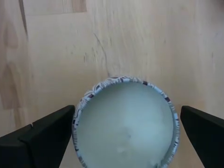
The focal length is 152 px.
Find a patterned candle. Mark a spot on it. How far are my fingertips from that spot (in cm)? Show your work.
Where the fingertips would meet: pixel (129, 111), depth ≈ 11.0 cm
Patterned candle: pixel (126, 123), depth ≈ 11.0 cm
Forward = object depth - fingertip depth = 11.0 - 11.0 = 0.0 cm
Right of the fingertips ≈ -0.2 cm
Down from the fingertips ≈ 0.9 cm
Total distance = sqrt(forward^2 + right^2 + down^2) = sqrt(0.0^2 + (-0.2)^2 + 0.9^2) = 0.9 cm
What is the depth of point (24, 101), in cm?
10.6
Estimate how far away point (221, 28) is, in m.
0.133
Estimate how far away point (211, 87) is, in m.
0.129
